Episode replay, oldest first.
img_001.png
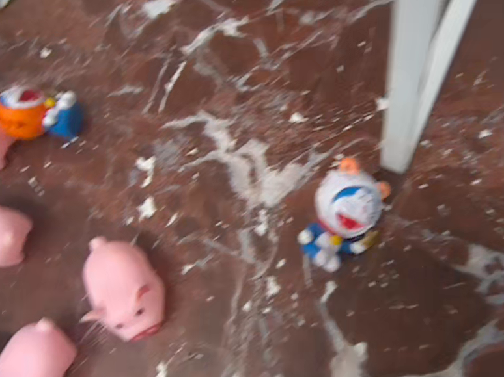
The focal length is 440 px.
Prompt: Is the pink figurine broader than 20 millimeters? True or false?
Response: True.

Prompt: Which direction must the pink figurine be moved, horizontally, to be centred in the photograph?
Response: Right.

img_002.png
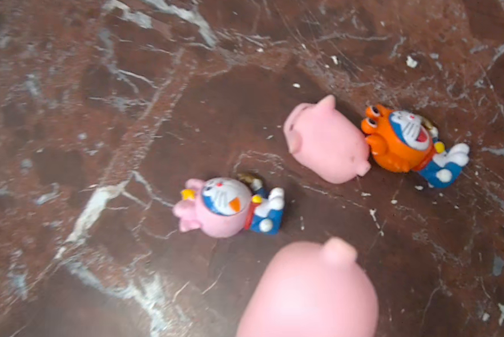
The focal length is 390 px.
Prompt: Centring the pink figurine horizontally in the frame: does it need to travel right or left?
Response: Left.

